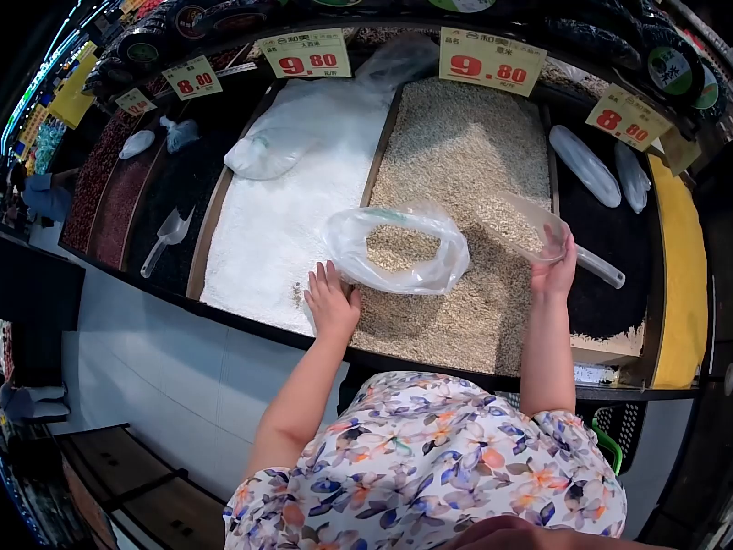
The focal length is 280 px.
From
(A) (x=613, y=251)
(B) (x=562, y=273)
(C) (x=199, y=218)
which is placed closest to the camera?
(B) (x=562, y=273)

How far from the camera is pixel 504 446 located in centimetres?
21.2

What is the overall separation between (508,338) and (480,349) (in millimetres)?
63

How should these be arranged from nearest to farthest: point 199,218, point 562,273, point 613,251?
point 562,273 < point 613,251 < point 199,218

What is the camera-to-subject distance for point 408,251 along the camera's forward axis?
49.8 centimetres

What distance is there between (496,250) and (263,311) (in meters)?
0.520

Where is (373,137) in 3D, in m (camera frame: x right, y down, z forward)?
(0.011, -0.319, 0.600)

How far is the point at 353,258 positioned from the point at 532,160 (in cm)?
50.0

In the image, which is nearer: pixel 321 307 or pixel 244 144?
pixel 321 307

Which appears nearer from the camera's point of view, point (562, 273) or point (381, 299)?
point (562, 273)

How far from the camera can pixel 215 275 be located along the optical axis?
0.641 metres

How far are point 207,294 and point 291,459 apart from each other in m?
0.515

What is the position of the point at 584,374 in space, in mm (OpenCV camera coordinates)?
(583, 265, 553)

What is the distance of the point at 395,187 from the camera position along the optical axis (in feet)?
1.878

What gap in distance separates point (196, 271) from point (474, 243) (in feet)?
2.133

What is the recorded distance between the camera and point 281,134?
2.063 feet

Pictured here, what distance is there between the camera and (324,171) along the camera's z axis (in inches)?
24.88

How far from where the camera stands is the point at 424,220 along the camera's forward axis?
43.0cm

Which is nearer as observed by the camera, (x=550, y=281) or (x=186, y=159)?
(x=550, y=281)

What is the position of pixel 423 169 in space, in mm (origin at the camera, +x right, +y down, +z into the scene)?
(112, -216, 535)

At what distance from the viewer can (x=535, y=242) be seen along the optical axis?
1.423ft

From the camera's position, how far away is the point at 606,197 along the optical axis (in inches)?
18.51

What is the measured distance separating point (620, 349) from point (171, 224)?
51.35 inches
